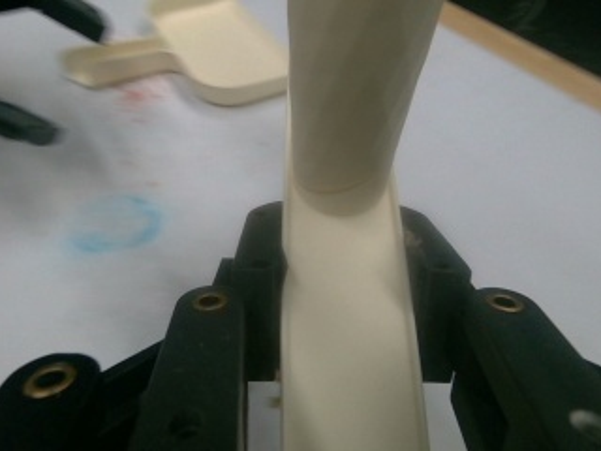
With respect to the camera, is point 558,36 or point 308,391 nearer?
point 308,391

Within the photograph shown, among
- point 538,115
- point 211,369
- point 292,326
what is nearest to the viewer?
point 211,369

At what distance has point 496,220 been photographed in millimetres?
272

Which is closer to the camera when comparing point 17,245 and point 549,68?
point 17,245

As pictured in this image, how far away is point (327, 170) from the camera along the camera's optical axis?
9.3cm

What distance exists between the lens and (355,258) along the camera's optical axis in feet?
0.29

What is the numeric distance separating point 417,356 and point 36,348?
196mm

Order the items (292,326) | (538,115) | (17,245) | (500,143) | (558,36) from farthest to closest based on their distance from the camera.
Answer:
(558,36), (538,115), (500,143), (17,245), (292,326)

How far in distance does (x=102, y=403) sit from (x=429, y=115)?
1.087 ft

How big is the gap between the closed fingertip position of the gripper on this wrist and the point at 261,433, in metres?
0.11

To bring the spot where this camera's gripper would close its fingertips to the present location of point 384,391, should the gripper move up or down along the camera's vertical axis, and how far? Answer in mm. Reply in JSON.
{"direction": "down", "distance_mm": 23}

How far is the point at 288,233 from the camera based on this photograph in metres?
0.09

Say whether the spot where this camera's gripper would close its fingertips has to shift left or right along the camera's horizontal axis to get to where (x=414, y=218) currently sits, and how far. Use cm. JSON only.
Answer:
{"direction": "right", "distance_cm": 1.9}

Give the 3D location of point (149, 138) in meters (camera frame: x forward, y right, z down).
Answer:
(0.296, -0.110, -0.063)

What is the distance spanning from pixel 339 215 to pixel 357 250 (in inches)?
0.41

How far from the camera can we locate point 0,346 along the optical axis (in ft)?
0.64

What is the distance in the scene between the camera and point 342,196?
9.8cm

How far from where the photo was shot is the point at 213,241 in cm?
24.4

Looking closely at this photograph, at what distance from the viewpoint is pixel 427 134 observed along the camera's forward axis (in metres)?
0.32

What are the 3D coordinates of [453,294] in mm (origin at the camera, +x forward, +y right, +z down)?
(79, 29, 13)

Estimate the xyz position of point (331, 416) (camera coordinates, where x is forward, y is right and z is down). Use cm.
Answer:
(7.1, 0.5, 3.3)

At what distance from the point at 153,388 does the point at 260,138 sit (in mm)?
265

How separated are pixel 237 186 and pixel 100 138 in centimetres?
11.0

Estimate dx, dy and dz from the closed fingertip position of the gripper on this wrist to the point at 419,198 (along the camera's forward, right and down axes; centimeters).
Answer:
(16.6, 7.3, -2.5)

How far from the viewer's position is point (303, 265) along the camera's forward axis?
0.290 ft

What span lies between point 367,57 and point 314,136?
0.071 feet

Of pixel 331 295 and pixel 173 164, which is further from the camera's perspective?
pixel 173 164
